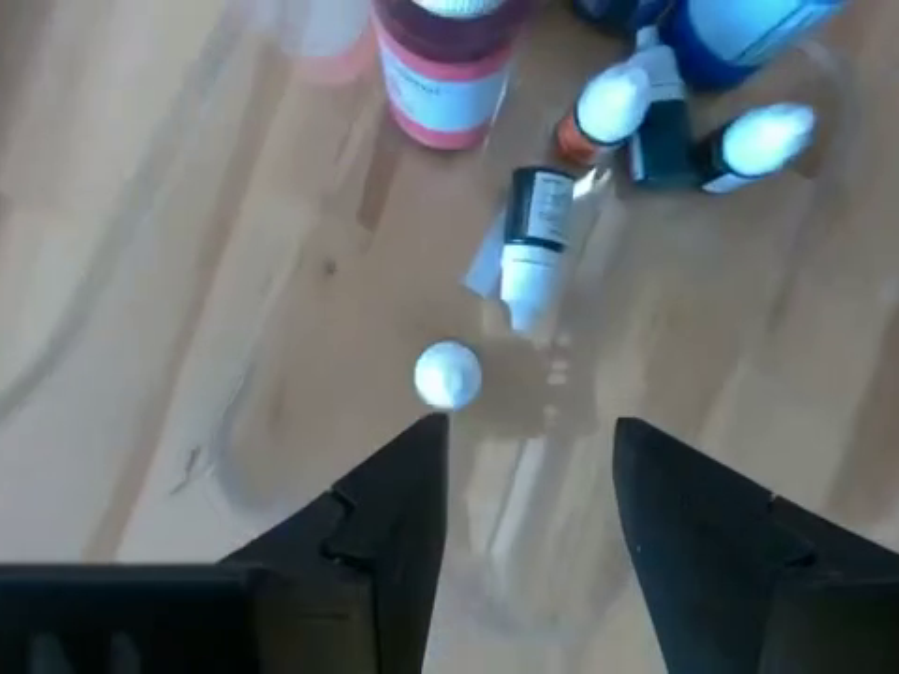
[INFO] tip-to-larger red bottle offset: left: 1.8 centimetres; up: 7.1 centimetres; forward: 3.1 centimetres
